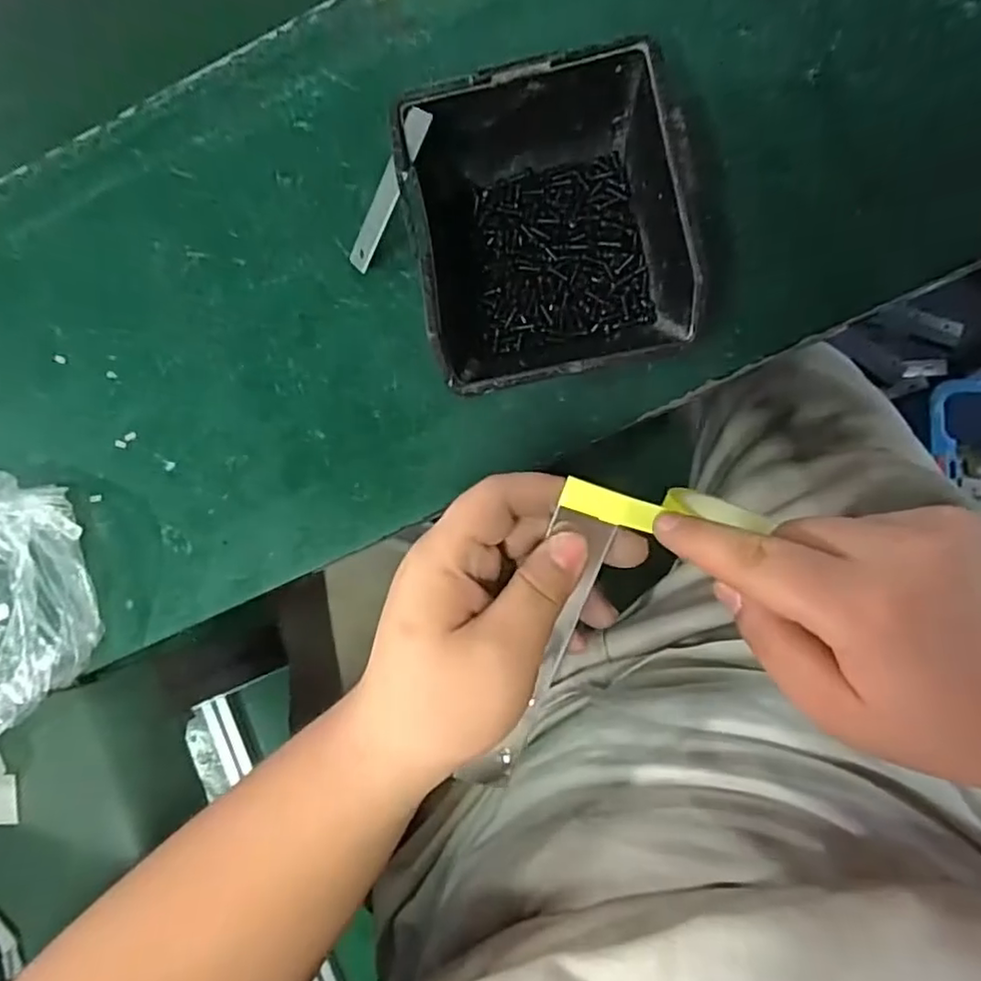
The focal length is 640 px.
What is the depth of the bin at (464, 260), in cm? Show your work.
Opposite edges: (522, 60), (585, 369)
Physical span ≈ 14.7 cm
Span in the image = √((585 − 522)² + (369 − 60)²) = 315 px
Distance = focal length × physical span ÷ span in the image = 640 × 14.7 ÷ 315 = 29.9 cm
